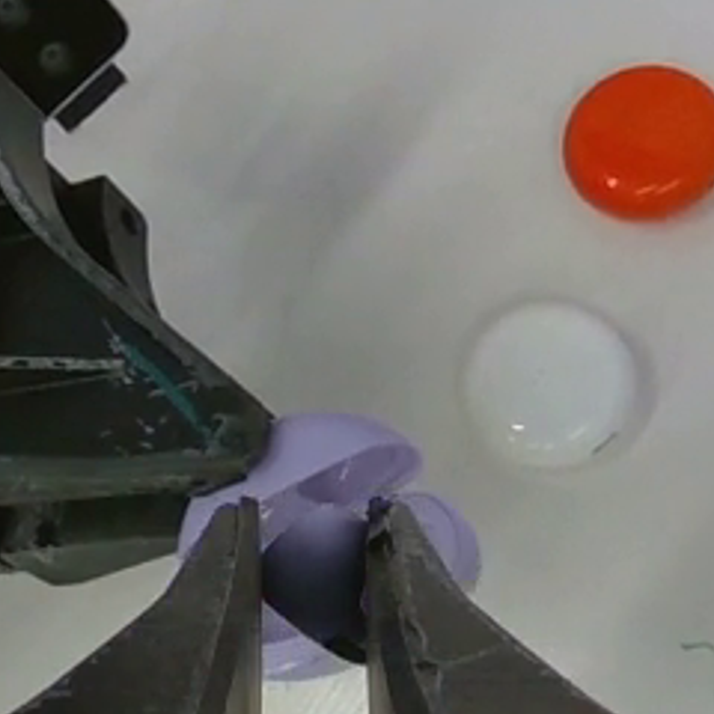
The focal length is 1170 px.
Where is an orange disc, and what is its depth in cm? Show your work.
Position in the image: (647, 138)
Edges: (645, 66), (645, 218)
Size in the image = 218 − 66 = 152 px
Real size ≈ 4.7 cm
Depth = focal length × real size / size in the image = 1170 × 4.7 / 152 = 36.2 cm
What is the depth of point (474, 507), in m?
0.346
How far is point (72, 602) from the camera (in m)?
0.384
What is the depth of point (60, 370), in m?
0.219
